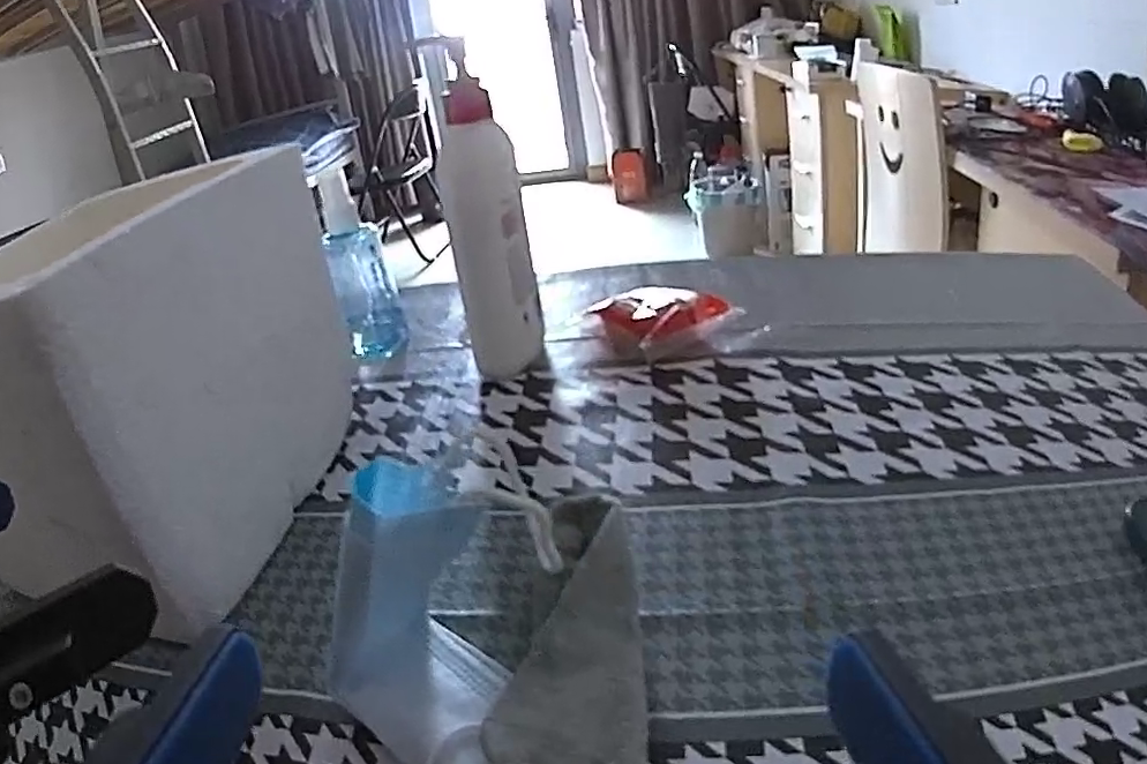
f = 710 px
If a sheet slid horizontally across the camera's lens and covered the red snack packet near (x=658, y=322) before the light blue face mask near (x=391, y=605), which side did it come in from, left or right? right
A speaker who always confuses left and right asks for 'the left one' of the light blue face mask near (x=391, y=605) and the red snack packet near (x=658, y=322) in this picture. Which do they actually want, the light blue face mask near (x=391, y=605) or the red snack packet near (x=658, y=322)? the red snack packet
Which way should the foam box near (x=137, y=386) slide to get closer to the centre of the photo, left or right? right
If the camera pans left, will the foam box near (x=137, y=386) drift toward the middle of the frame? yes
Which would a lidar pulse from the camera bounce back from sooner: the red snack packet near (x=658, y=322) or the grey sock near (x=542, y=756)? the grey sock
